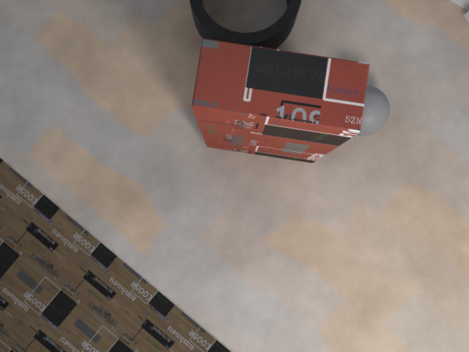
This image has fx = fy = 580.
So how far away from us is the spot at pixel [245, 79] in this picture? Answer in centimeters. Its depth is about 31.7cm.
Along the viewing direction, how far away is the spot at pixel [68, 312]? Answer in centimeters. 129.2cm.
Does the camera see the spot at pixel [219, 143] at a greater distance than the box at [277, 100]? yes
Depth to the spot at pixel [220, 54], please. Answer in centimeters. I'd estimate 31.8cm.
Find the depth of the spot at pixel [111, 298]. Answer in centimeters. The depth is 129.4cm.
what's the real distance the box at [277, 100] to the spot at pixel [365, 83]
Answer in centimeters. It's about 4.9cm.
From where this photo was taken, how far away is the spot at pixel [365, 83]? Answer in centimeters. I'd estimate 31.7cm.
